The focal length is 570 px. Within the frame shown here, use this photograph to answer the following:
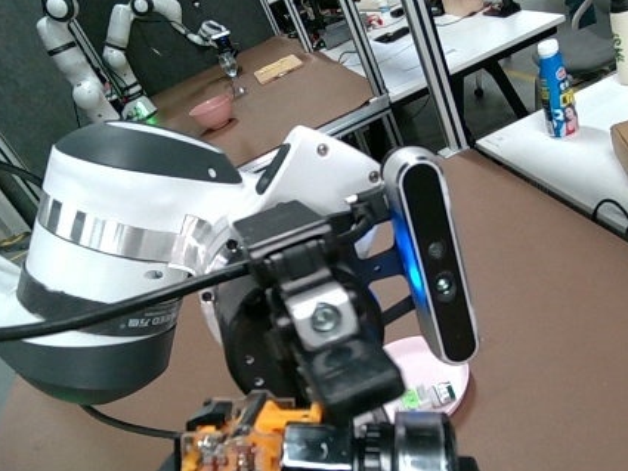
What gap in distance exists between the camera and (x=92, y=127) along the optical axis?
31.3 centimetres

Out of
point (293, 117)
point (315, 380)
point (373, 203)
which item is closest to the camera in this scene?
point (315, 380)

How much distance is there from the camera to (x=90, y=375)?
0.323 m

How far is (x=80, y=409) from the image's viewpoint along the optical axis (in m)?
1.100

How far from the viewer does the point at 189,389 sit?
100.7 cm

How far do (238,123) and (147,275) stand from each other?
2.121 m

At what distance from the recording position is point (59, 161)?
309 mm

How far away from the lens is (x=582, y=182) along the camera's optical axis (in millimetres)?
1027

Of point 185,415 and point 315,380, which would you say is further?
point 185,415

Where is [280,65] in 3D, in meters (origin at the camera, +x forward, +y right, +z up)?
(2.926, -0.163, 0.841)

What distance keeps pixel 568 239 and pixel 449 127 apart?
1.784 ft

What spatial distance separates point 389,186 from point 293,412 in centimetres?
11.9

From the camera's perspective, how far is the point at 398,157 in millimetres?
239

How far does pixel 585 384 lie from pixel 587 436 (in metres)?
0.078

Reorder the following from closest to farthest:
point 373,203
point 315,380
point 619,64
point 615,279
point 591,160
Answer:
point 315,380
point 373,203
point 615,279
point 591,160
point 619,64

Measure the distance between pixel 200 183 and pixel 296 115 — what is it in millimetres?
1859

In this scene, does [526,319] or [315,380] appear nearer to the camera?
[315,380]

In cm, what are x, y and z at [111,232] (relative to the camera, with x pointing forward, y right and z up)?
(30.5, -10.4, 0.1)

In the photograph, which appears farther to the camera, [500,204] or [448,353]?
[500,204]

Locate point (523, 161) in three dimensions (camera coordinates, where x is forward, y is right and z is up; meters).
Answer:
(1.181, 0.442, 0.156)

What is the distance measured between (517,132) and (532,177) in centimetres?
22.7

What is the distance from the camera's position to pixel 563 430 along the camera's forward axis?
0.628 metres

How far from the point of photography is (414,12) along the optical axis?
127.6cm
